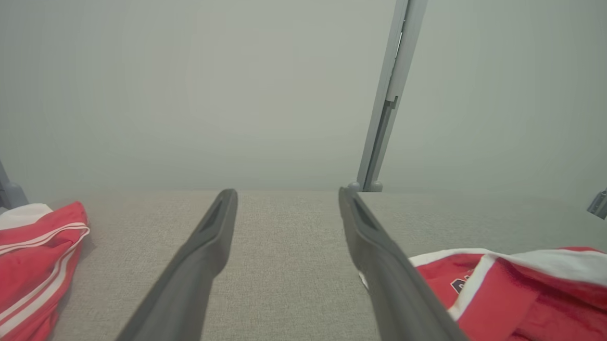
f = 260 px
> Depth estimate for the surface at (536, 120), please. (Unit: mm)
~793 mm.
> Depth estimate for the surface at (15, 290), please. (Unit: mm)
~185 mm.
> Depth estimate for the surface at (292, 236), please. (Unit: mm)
~341 mm.
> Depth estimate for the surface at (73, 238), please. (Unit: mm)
~263 mm.
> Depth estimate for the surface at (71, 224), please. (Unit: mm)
~278 mm.
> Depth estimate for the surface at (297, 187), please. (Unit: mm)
~772 mm.
